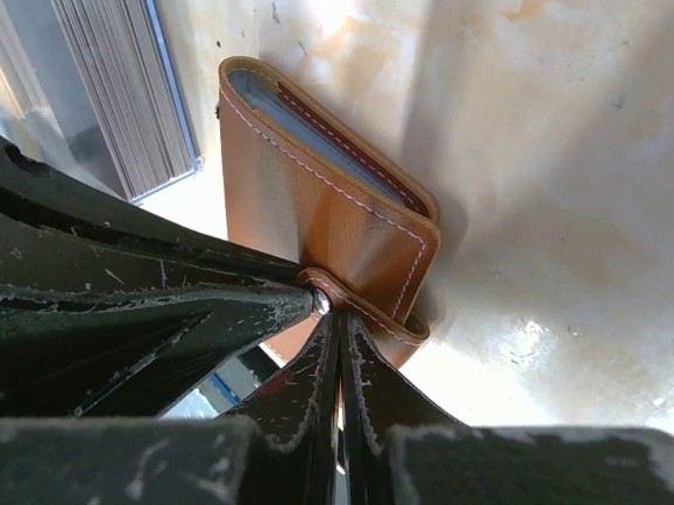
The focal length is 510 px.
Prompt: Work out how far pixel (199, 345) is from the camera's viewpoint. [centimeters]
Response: 13.3

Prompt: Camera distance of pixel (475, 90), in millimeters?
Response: 96

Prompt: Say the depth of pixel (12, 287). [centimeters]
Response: 7.6

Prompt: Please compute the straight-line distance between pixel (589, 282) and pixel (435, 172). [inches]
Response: 1.6

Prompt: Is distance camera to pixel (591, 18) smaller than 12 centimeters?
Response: Yep

